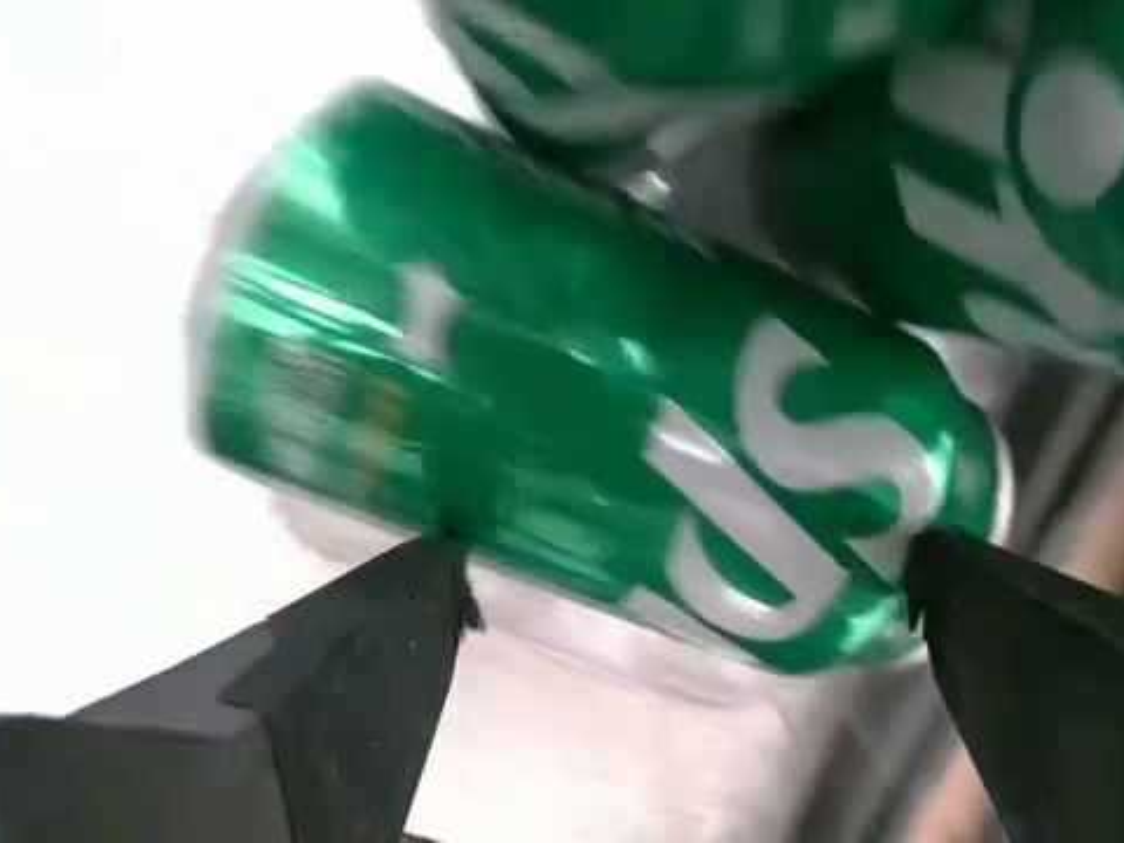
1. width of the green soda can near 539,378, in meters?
0.050 m
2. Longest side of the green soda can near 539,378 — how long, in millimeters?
93 mm
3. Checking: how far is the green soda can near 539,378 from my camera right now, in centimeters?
9.1 cm
